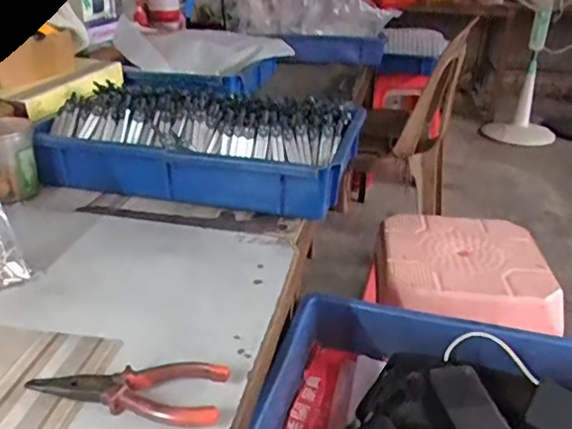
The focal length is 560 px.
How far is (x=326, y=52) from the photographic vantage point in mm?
1524

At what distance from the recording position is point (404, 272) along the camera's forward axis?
900 millimetres

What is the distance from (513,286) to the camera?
0.887m

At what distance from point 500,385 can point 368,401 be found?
6.57 inches

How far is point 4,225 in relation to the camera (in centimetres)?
54.7

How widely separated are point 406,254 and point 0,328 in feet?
2.294

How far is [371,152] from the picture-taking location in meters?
1.679

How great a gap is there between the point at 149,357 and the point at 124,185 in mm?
325

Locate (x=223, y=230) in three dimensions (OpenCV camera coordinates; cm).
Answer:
(-7.5, 1.9, 66.2)

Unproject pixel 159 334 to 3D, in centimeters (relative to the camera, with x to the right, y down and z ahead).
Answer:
(-11.1, 10.6, 49.0)

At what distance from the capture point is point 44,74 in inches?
37.17

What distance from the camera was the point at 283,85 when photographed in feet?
4.566

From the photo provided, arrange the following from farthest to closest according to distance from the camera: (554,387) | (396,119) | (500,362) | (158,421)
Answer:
(396,119)
(500,362)
(554,387)
(158,421)

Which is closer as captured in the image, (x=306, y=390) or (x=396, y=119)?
(x=306, y=390)

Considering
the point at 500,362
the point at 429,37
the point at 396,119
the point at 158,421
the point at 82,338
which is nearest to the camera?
the point at 158,421

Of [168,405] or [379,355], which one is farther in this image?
[379,355]

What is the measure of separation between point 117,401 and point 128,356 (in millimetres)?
64

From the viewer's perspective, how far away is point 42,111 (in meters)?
0.840

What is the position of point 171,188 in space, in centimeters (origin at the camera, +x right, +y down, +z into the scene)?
(-14.6, -3.3, 70.9)

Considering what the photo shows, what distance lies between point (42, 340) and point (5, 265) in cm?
10.1

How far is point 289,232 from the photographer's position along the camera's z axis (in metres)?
0.667

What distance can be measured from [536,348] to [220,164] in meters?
0.428

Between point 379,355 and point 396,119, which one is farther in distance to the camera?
point 396,119
